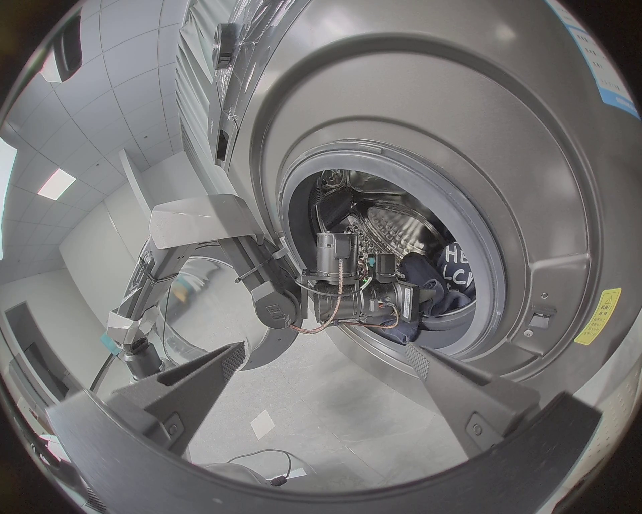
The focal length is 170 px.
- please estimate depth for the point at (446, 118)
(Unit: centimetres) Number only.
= 6.4
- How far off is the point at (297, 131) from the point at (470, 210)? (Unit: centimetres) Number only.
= 16.2
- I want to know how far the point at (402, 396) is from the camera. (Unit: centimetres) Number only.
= 39.5
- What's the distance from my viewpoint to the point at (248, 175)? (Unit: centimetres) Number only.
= 26.9
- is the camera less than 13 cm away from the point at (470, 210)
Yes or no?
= Yes
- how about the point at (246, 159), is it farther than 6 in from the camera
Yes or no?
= Yes
